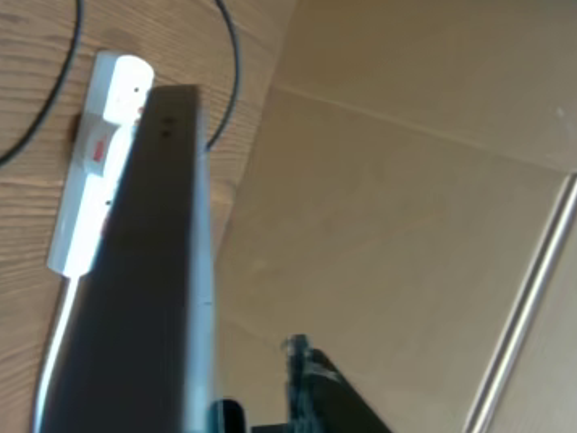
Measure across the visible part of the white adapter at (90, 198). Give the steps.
Real span ≈ 21.0 cm
Endpoints: (70, 278), (127, 54)
Span in the image = √((127 - 70)² + (278 - 54)²) = 231 px
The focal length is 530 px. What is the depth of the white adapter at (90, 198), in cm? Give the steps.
Depth = focal length · real span / span in the image = 530 · 21.0 / 231 = 48.2 cm
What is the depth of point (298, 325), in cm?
80.1
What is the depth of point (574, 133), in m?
0.659
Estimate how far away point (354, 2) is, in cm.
76.6
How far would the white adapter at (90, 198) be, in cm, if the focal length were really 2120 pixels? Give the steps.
Depth = focal length · real span / span in the image = 2120 · 21.0 / 231 = 192.7 cm
